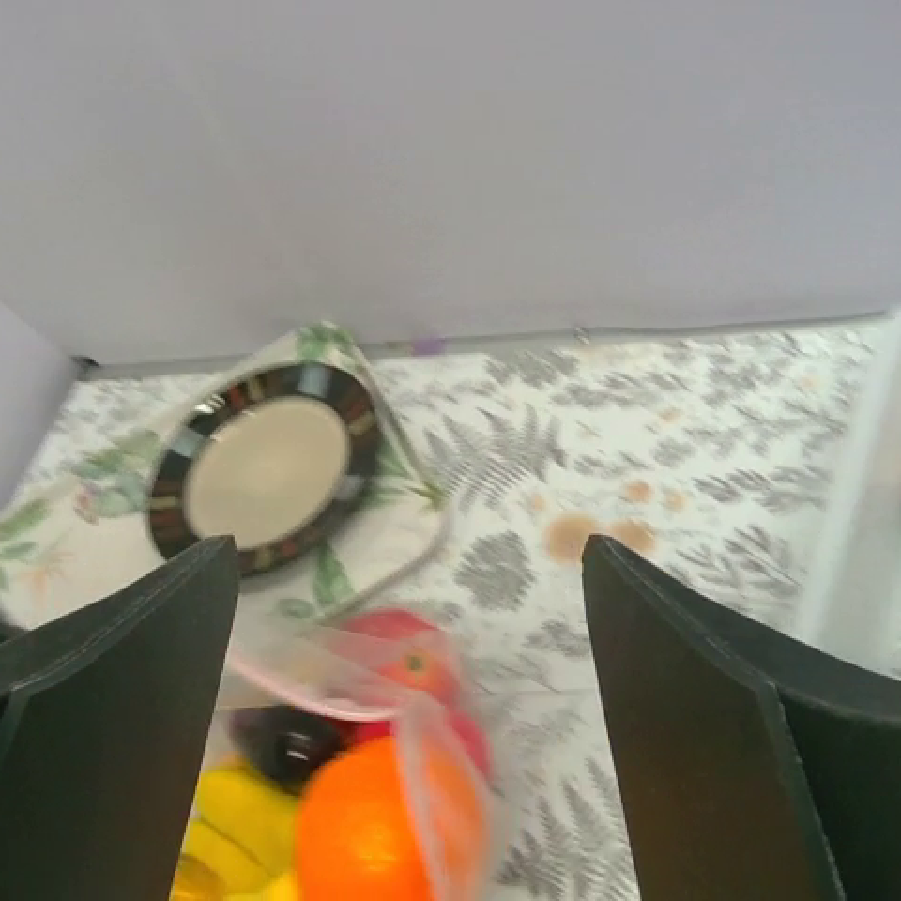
<question>From the orange at x=359, y=849, which vertical direction in the image leads to the white basket at x=888, y=605? Say up or down.</question>
<answer>Up.</answer>
<question>With the orange at x=359, y=849 as the goal, is the required motion of the white basket at x=888, y=605 to the left or to the right in the image?</question>
<answer>Left.</answer>
<question>Tell me whether the orange at x=359, y=849 has to head closer to the camera or farther from the camera to reach the white basket at x=888, y=605.</question>
<answer>Farther.</answer>
